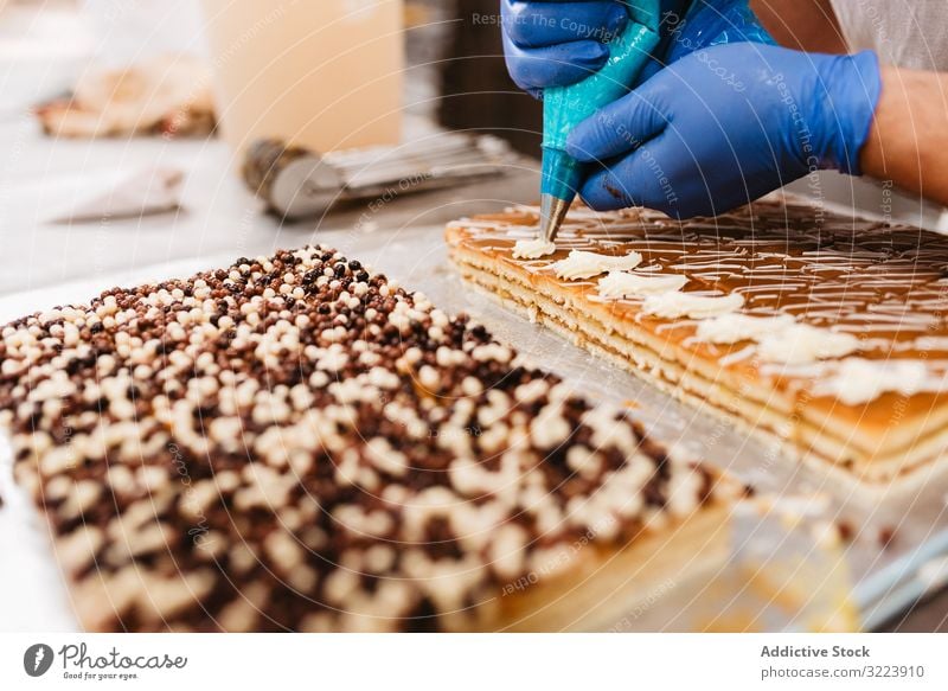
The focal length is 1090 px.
How far off is the blue latex glove near (729, 128) from whoever took this picture?
Around 52 cm.
